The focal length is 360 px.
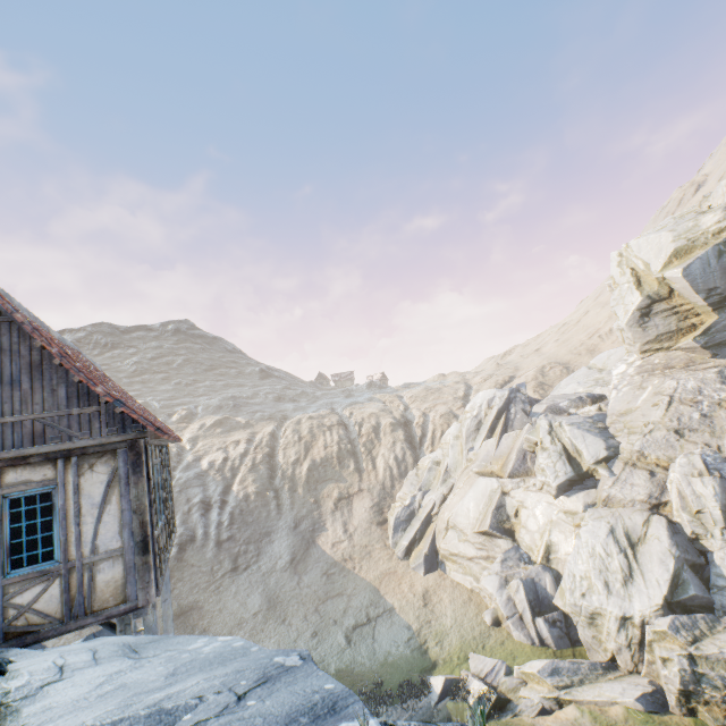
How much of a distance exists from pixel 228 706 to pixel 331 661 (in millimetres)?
19490

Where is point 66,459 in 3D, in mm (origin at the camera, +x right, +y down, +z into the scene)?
(-5388, 1762, 6594)

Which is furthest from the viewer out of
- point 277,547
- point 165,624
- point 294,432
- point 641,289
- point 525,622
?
point 294,432

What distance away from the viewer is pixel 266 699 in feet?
11.3

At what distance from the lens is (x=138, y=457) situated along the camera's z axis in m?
7.05

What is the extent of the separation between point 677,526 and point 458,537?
1204 centimetres

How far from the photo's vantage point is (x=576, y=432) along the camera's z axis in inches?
901

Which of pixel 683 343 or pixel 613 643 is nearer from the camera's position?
pixel 613 643

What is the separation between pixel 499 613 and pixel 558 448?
1018 cm

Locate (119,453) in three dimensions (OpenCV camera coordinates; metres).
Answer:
(-4.63, 1.72, 6.91)

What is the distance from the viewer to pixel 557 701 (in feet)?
45.2

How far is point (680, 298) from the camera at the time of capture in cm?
2291

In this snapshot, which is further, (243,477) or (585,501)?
(243,477)

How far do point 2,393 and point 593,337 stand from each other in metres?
59.7

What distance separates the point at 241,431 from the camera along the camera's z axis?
50.7 m

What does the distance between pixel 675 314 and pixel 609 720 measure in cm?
2204

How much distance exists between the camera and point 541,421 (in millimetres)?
25047

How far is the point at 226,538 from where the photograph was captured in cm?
2930

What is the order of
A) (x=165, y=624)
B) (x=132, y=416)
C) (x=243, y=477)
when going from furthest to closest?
(x=243, y=477) > (x=165, y=624) > (x=132, y=416)

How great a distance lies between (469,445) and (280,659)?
28999 millimetres

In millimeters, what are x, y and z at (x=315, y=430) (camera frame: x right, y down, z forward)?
(-6030, 8646, 46500)

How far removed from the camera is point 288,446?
43594 millimetres

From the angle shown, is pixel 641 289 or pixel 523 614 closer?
pixel 523 614
